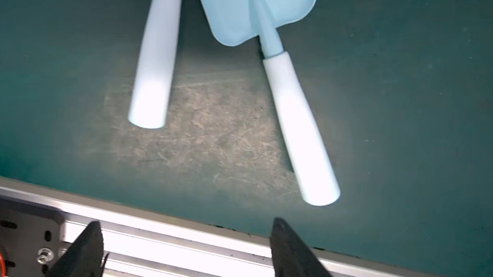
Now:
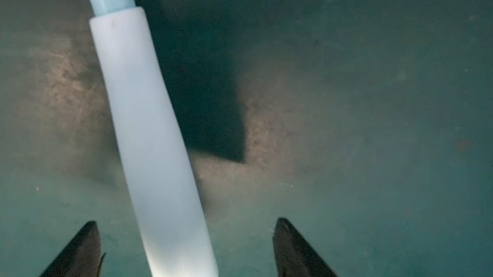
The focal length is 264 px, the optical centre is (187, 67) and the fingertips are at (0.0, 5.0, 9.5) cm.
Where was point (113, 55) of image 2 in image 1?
[276, 75]
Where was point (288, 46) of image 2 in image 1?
[359, 59]
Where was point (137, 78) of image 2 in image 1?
[287, 84]
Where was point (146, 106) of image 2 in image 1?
[293, 97]
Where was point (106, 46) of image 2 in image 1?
[272, 72]
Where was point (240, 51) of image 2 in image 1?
[334, 66]
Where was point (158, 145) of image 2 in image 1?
[301, 120]
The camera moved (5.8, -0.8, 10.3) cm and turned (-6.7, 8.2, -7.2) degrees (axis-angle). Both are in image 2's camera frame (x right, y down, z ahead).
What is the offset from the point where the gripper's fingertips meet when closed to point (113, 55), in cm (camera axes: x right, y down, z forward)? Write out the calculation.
Same point in image 1: (276, 75)
Lens distortion: small
With the camera's turn undone = (276, 75) rotated by (6.7, -8.2, 7.2) degrees = (236, 53)
Disparity in x = 236 − 113 = 123 px
Pixels from centre = 236 − 187 = 49 px
Depth = (focal length × move right − pixels from centre × move ahead) ÷ disparity = (264 × 5.8 − 49 × 10.3) ÷ 123 = (1531.2 − 504.7) ÷ 123 = 1026.5 ÷ 123 = 8.3 cm
Right of the camera = (x − centre x) × depth ÷ focal length = (113 − 187) × 8.3 ÷ 264 = -2.3 cm
Down from the camera = (y − centre y) × depth ÷ focal length = (55 − 67) × 8.3 ÷ 264 = -0.4 cm
Offset = (right, down, depth) − fingertips = (-2.3, -0.4, 8.3) − (0.0, 5.0, 9.5) = (-2.3, -5.4, -1.2) cm
Would the fingertips close on that exact spot? no
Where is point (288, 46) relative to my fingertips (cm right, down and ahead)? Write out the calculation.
Same point in image 1: (359, 59)
Lens distortion: small
With the camera's turn undone = (359, 59) rotated by (6.7, -8.2, 7.2) degrees = (312, 48)
Disparity in x = 312 − 288 = 24 px
Pixels from centre = 312 − 187 = 125 px
Depth = (focal length × move right − pixels from centre × move ahead) ÷ disparity = (264 × 5.8 − 125 × 10.3) ÷ 24 = (1531.2 − 1287.5) ÷ 24 = 243.7 ÷ 24 = 10.2 cm
Right of the camera = (x − centre x) × depth ÷ focal length = (288 − 187) × 10.2 ÷ 264 = 3.9 cm
Down from the camera = (y − centre y) × depth ÷ focal length = (46 − 67) × 10.2 ÷ 264 = -0.8 cm
Offset = (right, down, depth) − fingertips = (3.9, -0.8, 10.2) − (0.0, 5.0, 9.5) = (3.9, -5.8, 0.7) cm
Would the fingertips close on that exact spot? no
